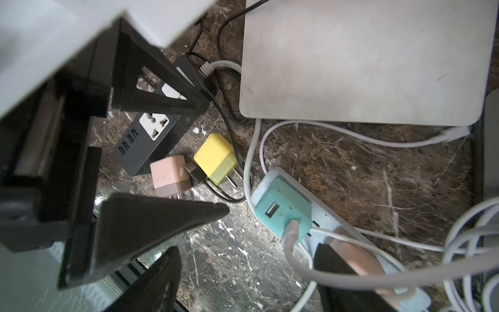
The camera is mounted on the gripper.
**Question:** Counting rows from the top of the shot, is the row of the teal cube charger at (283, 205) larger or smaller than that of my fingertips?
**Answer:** smaller

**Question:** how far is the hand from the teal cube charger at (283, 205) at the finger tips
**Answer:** 4.6 centimetres

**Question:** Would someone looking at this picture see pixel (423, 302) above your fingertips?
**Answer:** no

